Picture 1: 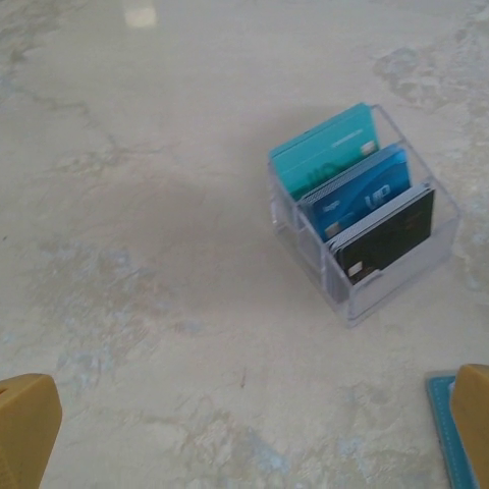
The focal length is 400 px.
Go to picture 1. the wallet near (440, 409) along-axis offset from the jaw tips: 12 centimetres
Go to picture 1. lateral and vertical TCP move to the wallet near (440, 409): 13 centimetres to the right, 14 centimetres down
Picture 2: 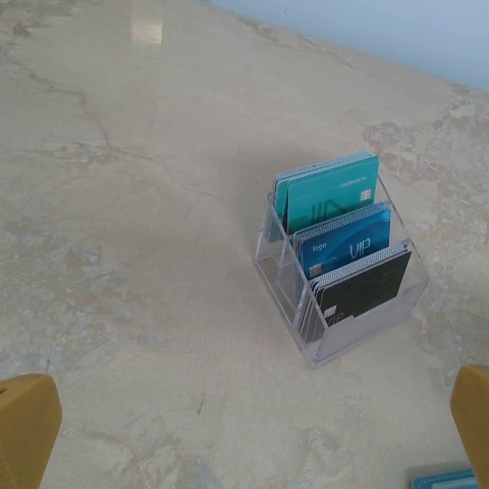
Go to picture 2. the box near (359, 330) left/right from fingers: 8 centimetres to the right
